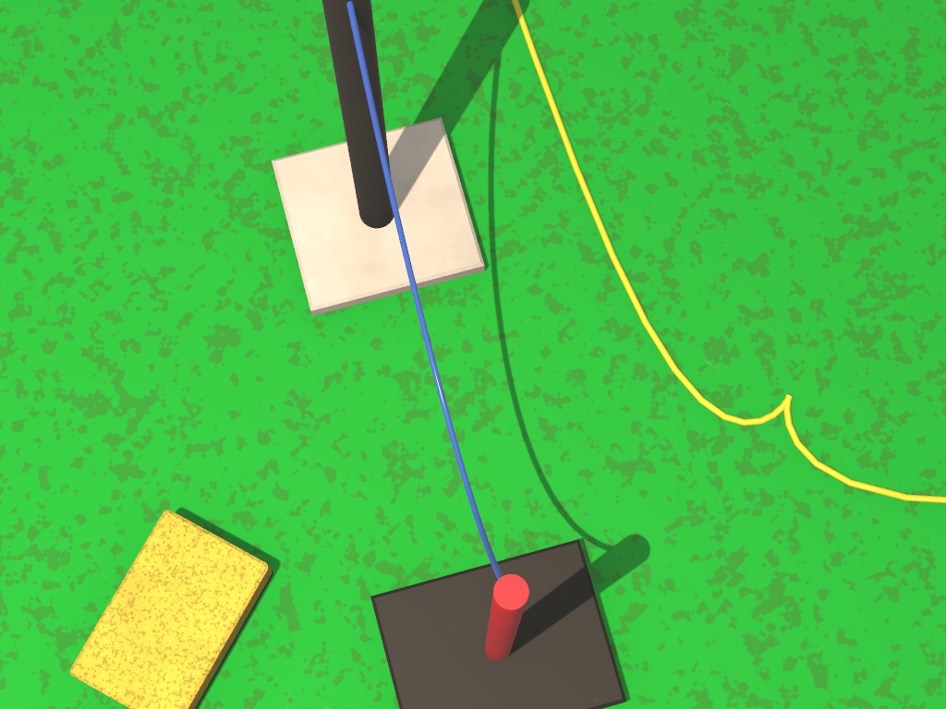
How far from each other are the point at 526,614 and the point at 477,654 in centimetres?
3.7

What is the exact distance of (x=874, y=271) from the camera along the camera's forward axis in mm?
1053

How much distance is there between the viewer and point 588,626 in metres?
0.98

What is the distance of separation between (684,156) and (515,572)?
11.34 inches

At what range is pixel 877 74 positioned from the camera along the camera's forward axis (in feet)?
3.57

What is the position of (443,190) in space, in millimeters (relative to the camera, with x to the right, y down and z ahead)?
(-18, -102, 1049)

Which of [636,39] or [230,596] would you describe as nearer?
[230,596]

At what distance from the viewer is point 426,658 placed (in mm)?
976

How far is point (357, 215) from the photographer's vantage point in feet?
3.43

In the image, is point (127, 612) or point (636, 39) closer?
point (127, 612)

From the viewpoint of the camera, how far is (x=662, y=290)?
104.9 cm

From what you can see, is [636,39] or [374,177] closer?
[374,177]

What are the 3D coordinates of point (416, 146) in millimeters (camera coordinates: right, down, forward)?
(-36, -130, 1056)

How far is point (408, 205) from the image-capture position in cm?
104.6

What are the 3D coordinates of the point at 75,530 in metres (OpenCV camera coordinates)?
(-0.237, 0.105, 1.009)

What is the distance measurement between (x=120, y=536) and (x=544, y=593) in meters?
0.26

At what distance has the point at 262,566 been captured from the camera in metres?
0.97

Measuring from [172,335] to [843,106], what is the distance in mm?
449

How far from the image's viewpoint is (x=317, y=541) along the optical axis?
3.307 feet

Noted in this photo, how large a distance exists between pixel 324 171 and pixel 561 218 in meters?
0.15

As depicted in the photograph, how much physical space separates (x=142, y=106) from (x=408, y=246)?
0.20 metres
